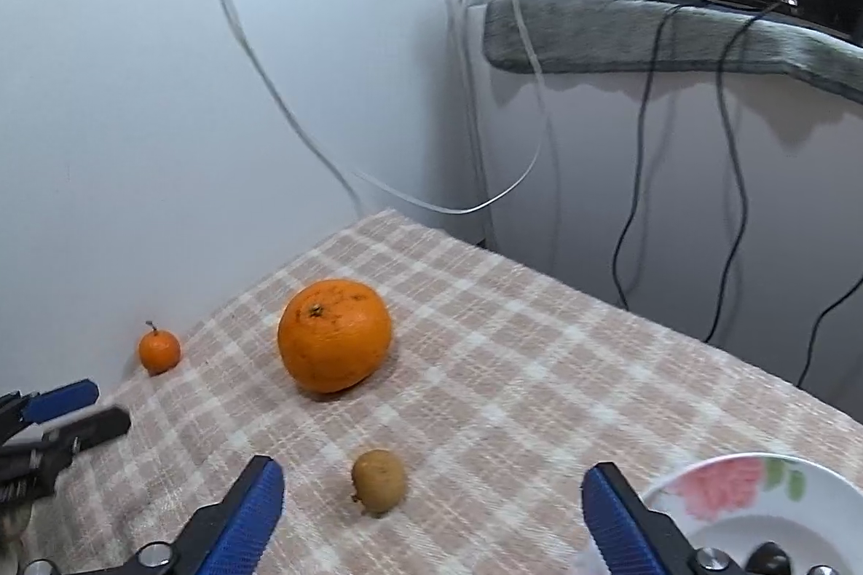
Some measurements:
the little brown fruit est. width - 28 mm
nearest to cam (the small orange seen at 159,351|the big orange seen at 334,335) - The big orange
